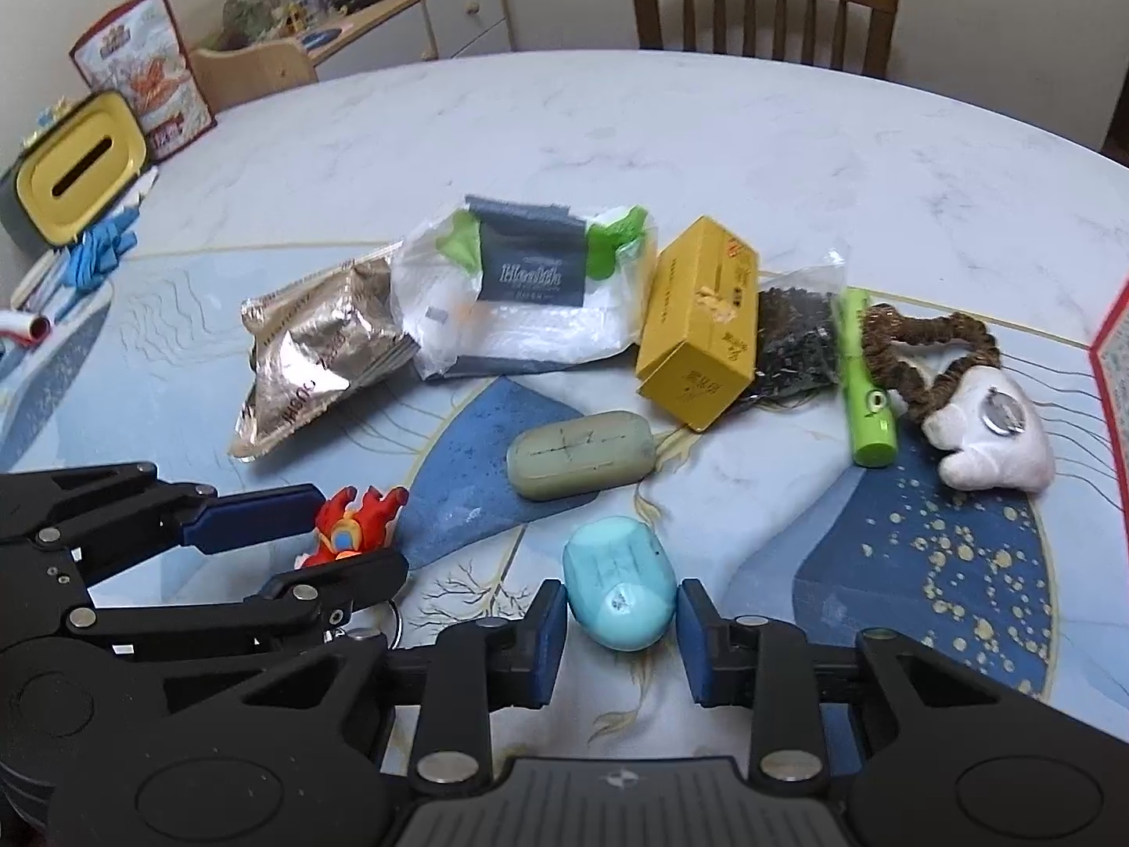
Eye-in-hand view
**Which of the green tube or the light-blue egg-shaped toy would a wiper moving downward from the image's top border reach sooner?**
the green tube

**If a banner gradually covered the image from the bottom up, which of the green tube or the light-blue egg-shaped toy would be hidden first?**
the light-blue egg-shaped toy

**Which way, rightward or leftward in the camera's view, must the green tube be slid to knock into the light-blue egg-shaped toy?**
leftward

